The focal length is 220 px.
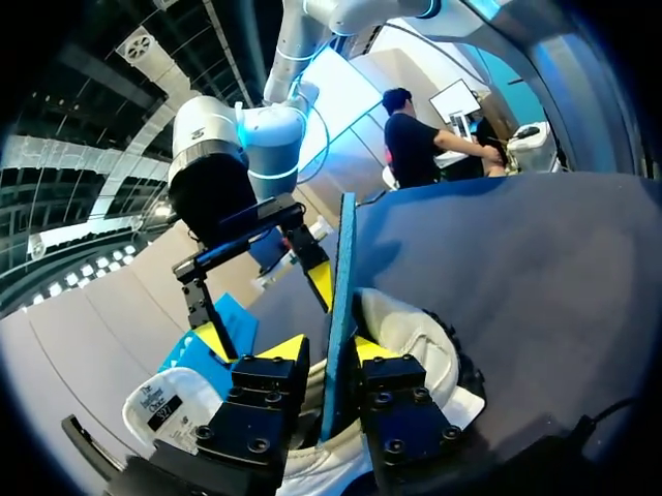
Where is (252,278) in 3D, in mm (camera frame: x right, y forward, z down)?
(-866, 2381, 291)

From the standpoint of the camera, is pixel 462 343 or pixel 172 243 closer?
pixel 462 343

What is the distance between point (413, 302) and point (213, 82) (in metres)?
6.23

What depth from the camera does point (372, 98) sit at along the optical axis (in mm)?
1328

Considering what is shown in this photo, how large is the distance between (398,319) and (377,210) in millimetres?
646

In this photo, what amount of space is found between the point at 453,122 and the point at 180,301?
115.45 inches

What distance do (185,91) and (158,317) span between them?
4769 millimetres

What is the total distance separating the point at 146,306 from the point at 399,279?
2.44m

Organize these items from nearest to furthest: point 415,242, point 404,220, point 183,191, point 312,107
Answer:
point 183,191, point 415,242, point 404,220, point 312,107

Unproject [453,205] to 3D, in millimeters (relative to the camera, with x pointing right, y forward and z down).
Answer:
(240, 366, -92)

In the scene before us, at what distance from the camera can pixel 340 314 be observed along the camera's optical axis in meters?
0.09

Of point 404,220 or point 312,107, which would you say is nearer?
point 404,220

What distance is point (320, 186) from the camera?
2.04 m

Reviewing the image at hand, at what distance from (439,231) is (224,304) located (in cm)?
54.9

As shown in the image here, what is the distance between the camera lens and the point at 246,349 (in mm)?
471

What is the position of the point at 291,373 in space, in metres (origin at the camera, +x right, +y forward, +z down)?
(-0.014, 0.073, 0.046)

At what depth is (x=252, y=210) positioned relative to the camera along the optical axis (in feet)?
0.61

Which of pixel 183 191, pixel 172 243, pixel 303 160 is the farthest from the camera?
pixel 172 243

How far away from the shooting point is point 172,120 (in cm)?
363.5

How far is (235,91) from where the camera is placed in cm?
447.1

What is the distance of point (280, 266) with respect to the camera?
5.582ft

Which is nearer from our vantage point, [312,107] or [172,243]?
[312,107]

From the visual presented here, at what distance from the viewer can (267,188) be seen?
36.0 centimetres
